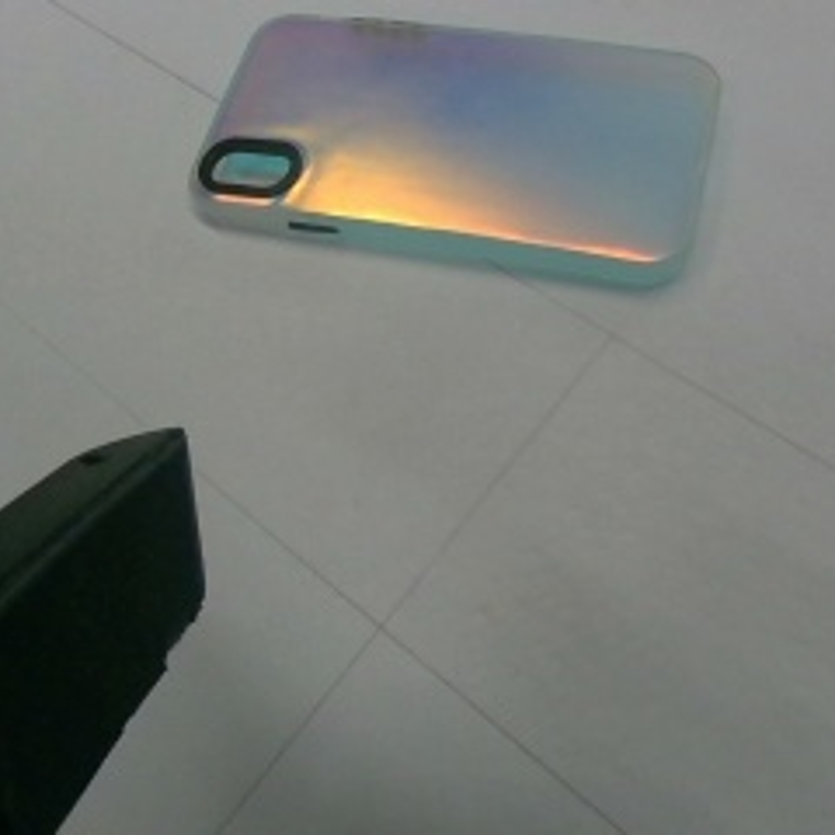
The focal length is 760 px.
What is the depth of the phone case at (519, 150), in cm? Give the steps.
Real size ≈ 14.5 cm
Endpoints: (222, 106), (703, 178)
Apparent size = sqrt((703 - 222)^2 + (178 - 106)^2) = 486 px
Depth = focal length * real size / apparent size = 760 * 14.5 / 486 = 22.7 cm
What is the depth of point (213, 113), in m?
0.244
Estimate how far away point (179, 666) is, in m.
0.178
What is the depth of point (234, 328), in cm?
21.2
